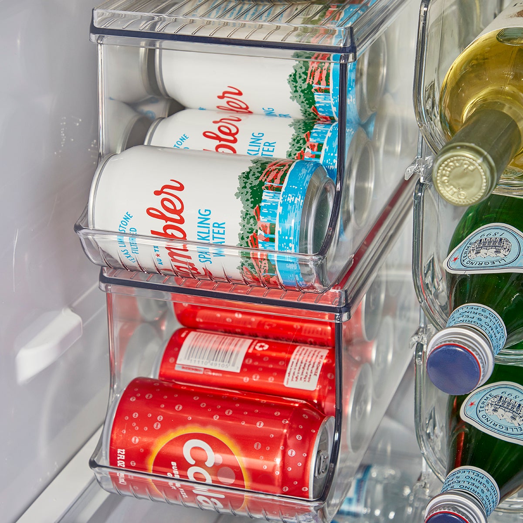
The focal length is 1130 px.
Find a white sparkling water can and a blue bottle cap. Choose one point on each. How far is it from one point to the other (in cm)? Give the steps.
White sparkling water can: at (209, 214), depth ≈ 55.6 cm
Blue bottle cap: at (459, 359), depth ≈ 48.4 cm
Difference across the image ≈ 12.8 cm
Depth difference = 55.6 - 48.4 = 7.2 cm
Straight-line distance = sqrt(difference across the image^2 + depth difference^2) = sqrt(12.8^2 + 7.2^2) = 14.7 cm
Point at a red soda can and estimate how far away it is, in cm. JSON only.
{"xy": [218, 442], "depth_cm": 58.8}
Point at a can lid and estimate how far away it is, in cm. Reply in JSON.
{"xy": [358, 181], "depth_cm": 59.3}
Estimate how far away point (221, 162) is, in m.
0.566
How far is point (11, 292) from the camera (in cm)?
58.4
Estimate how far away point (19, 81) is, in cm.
56.6
